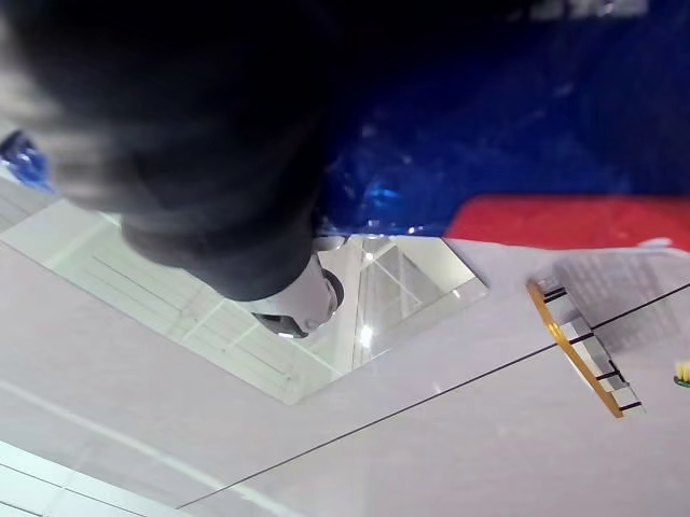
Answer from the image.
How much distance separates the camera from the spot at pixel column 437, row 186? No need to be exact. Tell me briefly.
Maybe 3 inches.
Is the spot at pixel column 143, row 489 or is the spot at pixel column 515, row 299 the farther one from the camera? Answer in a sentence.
The spot at pixel column 143, row 489, it's more distant.
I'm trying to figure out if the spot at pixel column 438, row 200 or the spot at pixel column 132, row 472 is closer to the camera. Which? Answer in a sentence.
I'd say the spot at pixel column 438, row 200.
